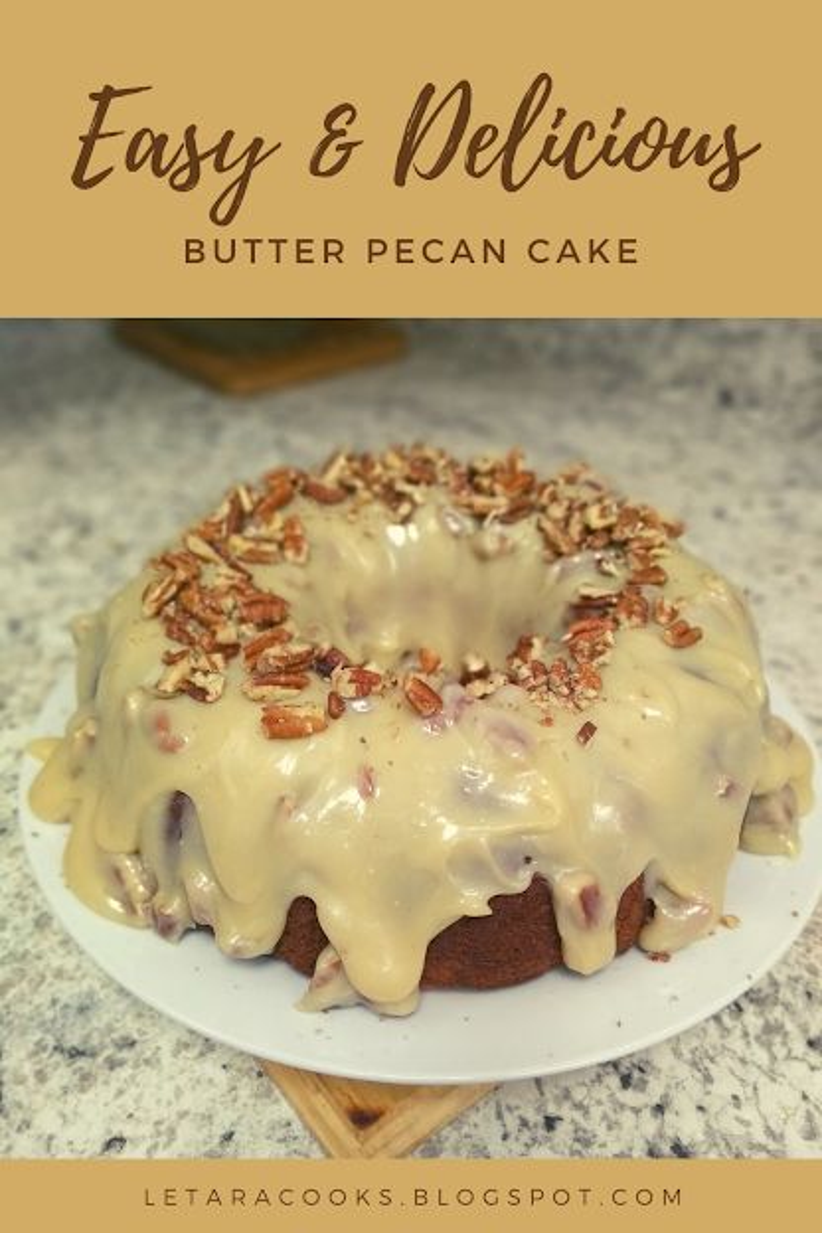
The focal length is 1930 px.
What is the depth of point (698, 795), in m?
0.626
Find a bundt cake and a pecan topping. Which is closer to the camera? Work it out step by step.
Bundt cake: at (423, 732), depth ~ 61.2 cm
Pecan topping: at (471, 508), depth ~ 74.1 cm
Comparison: 61.2 < 74.1
Closer to the camera: bundt cake
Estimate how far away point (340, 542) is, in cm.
73.1
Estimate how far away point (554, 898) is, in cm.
61.2
